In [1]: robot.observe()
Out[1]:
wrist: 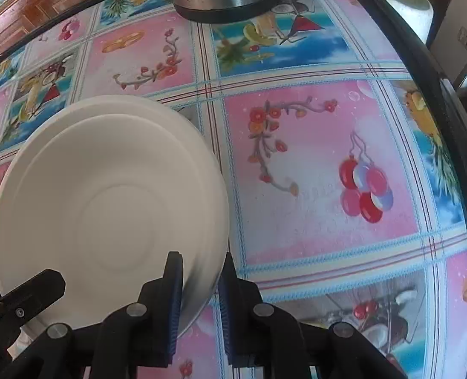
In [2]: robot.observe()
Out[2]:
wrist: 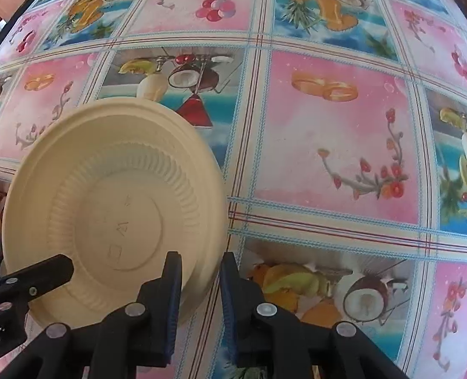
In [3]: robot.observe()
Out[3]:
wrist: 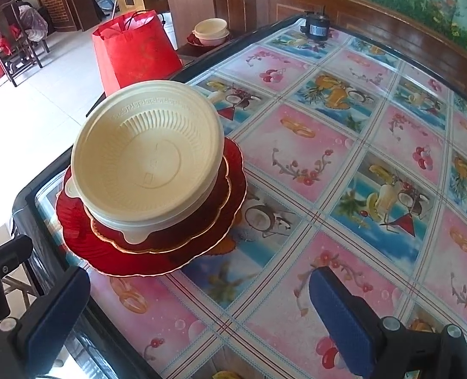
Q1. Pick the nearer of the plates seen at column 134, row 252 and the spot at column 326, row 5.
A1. The plates seen at column 134, row 252.

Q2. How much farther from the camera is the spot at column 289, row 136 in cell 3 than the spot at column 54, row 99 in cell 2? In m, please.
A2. 0.139 m.

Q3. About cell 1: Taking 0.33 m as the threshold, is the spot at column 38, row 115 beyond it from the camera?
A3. No.

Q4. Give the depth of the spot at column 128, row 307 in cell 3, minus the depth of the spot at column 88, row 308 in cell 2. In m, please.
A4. 0.086 m.

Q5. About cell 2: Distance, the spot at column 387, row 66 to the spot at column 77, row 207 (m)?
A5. Around 0.272 m.

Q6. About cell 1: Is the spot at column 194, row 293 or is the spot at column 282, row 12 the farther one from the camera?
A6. The spot at column 282, row 12.

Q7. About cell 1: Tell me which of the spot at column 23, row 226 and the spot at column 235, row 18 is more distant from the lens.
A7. The spot at column 235, row 18.

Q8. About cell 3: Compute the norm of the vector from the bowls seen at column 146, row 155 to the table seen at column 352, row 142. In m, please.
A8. Around 0.264 m.

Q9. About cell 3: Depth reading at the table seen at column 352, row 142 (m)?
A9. Around 0.332 m.

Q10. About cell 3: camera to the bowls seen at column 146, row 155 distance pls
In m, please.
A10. Around 0.256 m.

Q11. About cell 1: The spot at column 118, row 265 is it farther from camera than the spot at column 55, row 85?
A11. No.

